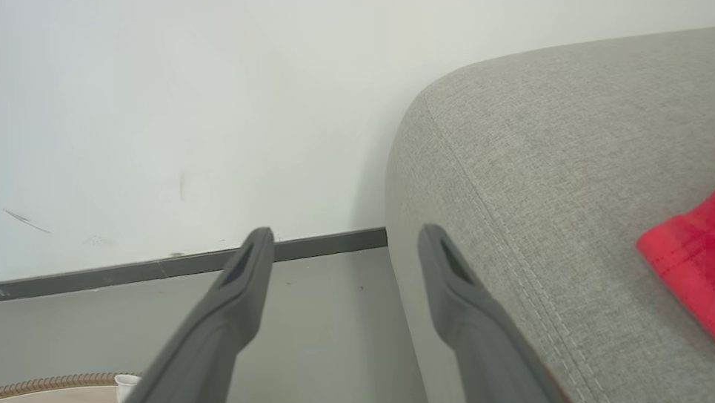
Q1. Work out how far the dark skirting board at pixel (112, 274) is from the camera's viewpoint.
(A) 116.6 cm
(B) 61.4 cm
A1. (B) 61.4 cm

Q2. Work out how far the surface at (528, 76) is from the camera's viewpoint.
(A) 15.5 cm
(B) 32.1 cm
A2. (B) 32.1 cm

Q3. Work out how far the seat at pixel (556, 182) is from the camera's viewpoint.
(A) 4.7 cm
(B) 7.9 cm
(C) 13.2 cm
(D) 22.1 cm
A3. (D) 22.1 cm

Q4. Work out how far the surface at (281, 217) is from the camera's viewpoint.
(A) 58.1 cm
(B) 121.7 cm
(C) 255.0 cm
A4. (A) 58.1 cm

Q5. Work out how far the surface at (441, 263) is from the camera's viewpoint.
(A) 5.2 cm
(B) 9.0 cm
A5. (B) 9.0 cm

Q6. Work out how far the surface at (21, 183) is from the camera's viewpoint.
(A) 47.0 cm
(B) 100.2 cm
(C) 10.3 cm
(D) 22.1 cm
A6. (A) 47.0 cm

